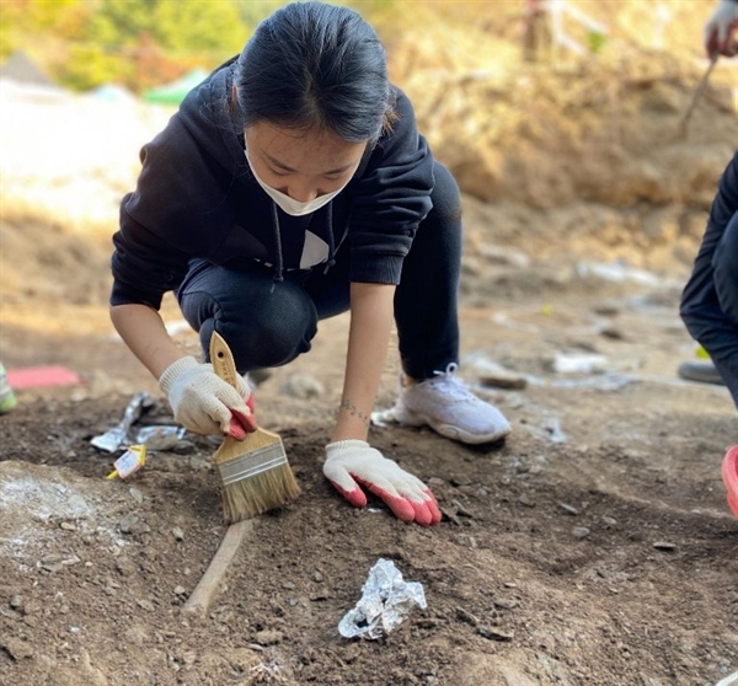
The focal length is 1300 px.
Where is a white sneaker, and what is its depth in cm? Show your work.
Pixel: (448, 410)
Opposite edges: (399, 395), (509, 428)
Apparent size = sqrt((509 - 399)^2 + (428 - 395)^2) = 115 px
Actual size ≈ 17.1 cm
Depth = focal length * actual size / apparent size = 1300 * 17.1 / 115 = 193.3 cm
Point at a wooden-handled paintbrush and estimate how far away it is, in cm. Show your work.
Pixel: (250, 457)
Opposite edges: (215, 332), (262, 512)
Apparent size = sqrt((262 - 215)^2 + (512 - 332)^2) = 186 px
Actual size ≈ 23.0 cm
Depth = focal length * actual size / apparent size = 1300 * 23.0 / 186 = 160.8 cm
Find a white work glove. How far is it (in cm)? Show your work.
Pixel: (378, 481)
Opposite edges: (326, 451), (439, 516)
Apparent size = sqrt((439 - 326)^2 + (516 - 451)^2) = 130 px
Actual size ≈ 16.7 cm
Depth = focal length * actual size / apparent size = 1300 * 16.7 / 130 = 167.0 cm
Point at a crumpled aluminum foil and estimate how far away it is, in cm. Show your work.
Pixel: (381, 603)
Opposite edges: (347, 637), (404, 580)
Apparent size = sqrt((404 - 347)^2 + (637 - 580)^2) = 81 px
Actual size ≈ 9.0 cm
Depth = focal length * actual size / apparent size = 1300 * 9.0 / 81 = 144.4 cm
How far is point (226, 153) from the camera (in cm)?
159.9
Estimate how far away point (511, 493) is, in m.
1.779
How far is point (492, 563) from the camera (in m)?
1.560
